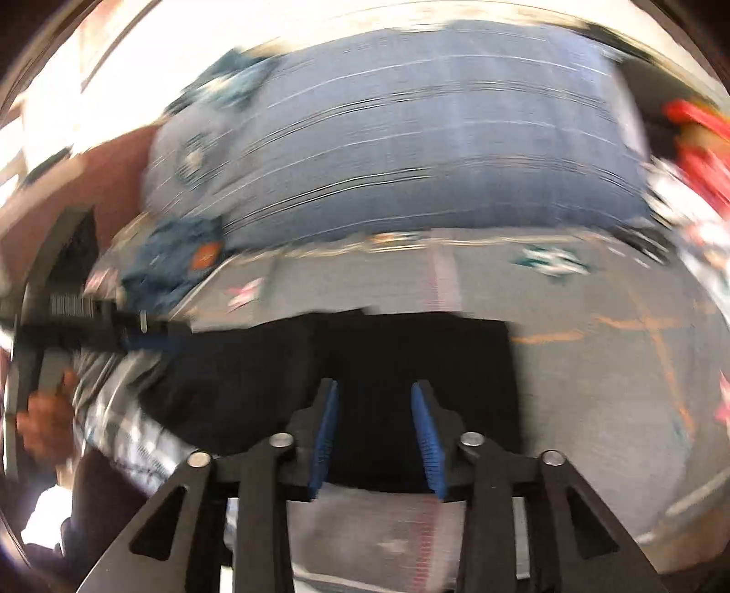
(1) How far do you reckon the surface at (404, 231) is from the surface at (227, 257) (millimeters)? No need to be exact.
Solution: 398mm
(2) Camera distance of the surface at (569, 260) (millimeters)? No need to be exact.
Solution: 285mm
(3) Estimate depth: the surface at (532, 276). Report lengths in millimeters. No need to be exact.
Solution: 276mm
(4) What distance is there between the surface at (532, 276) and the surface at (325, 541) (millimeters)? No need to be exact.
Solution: 318mm
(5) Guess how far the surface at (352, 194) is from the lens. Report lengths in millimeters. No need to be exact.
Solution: 480mm
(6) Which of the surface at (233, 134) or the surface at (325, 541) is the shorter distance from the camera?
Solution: the surface at (325, 541)
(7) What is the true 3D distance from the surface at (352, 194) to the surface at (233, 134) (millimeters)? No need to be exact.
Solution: 328mm
